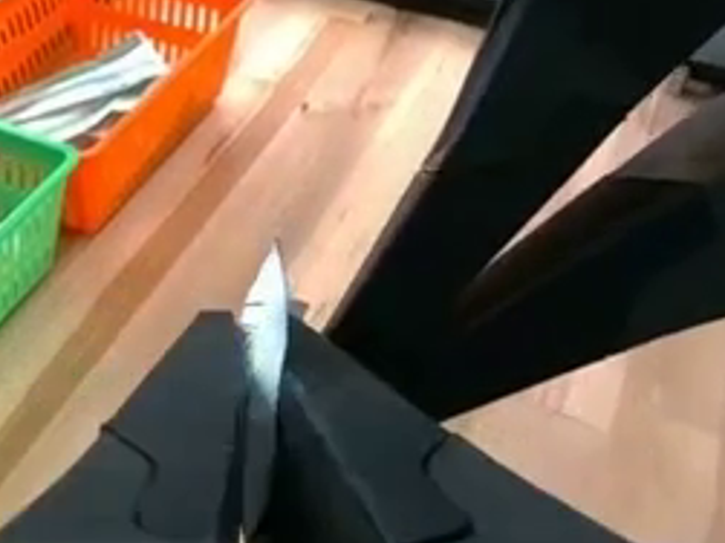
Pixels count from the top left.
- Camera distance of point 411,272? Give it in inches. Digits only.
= 4.3
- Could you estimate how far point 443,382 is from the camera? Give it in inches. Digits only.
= 4.4
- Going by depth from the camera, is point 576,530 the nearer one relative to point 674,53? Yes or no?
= Yes.
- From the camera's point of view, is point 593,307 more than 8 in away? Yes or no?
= No.
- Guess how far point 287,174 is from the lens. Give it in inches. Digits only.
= 17.4
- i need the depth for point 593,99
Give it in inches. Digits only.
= 4.0
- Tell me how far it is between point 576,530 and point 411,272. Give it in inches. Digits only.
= 1.8
